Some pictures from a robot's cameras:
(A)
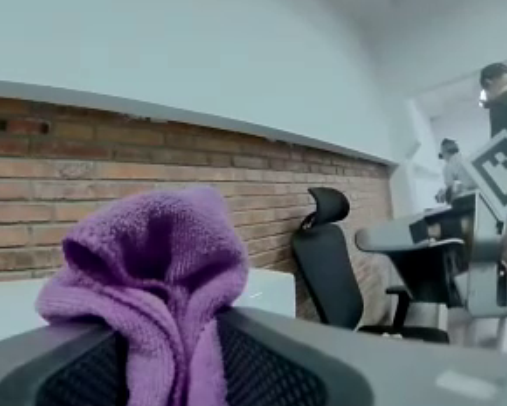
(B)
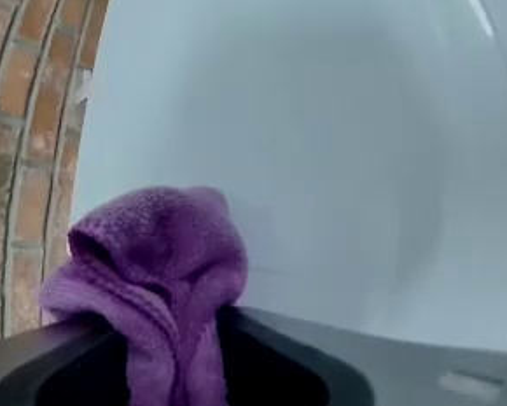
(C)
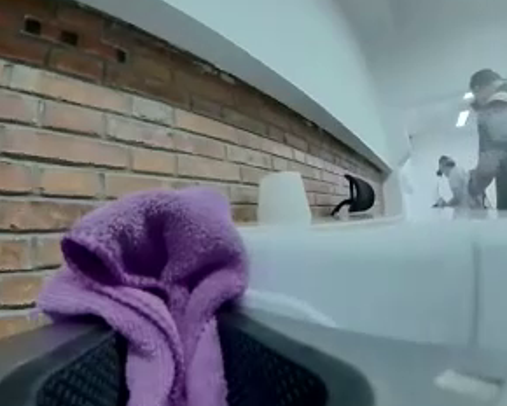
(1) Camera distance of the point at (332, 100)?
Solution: 120.3 cm
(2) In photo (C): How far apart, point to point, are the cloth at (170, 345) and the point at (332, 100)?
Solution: 129.1 cm
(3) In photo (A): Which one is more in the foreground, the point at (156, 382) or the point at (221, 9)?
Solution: the point at (156, 382)
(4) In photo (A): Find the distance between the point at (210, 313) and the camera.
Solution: 10.3 cm
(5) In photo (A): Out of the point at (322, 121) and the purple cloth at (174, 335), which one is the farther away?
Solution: the point at (322, 121)
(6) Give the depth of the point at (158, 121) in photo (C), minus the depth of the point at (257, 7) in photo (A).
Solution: -61.5 cm
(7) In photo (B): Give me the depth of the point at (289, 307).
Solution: 12.5 cm
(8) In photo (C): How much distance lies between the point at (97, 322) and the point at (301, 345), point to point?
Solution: 7.0 cm
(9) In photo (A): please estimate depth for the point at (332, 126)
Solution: 150.5 cm
